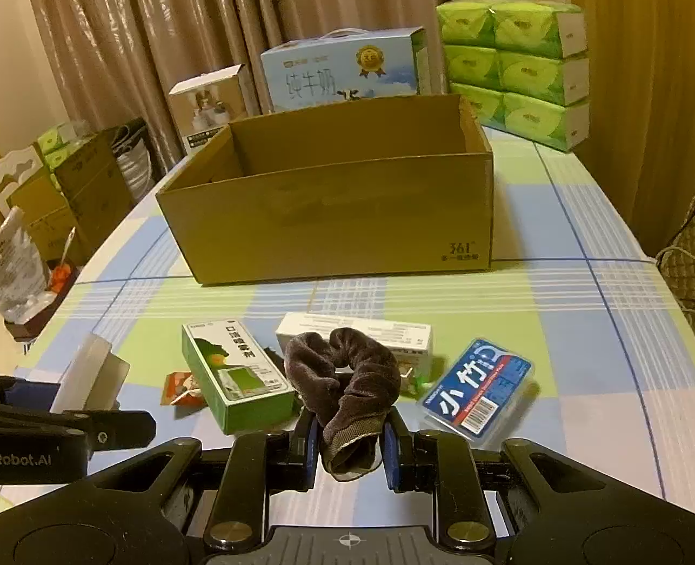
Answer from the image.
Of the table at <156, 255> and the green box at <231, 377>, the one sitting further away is the table.
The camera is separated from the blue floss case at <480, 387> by 25.8 cm.
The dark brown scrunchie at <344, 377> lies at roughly 13.0 cm from the camera.
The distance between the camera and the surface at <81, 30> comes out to 129.9 cm.
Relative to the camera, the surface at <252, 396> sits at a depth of 27.2 cm.
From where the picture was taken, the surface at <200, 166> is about 46.3 cm away.
